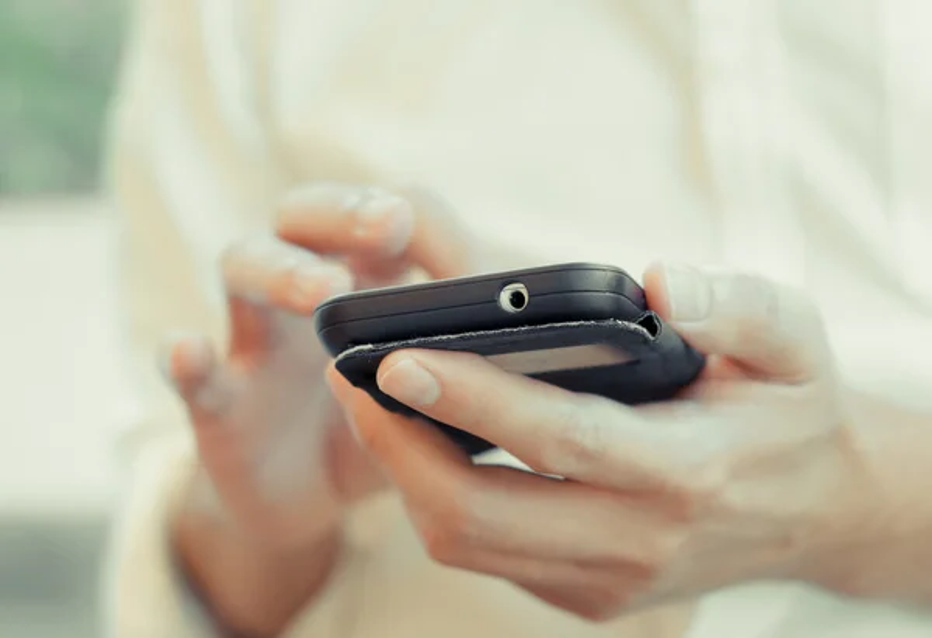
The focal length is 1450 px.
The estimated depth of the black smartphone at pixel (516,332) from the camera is 27 cm.
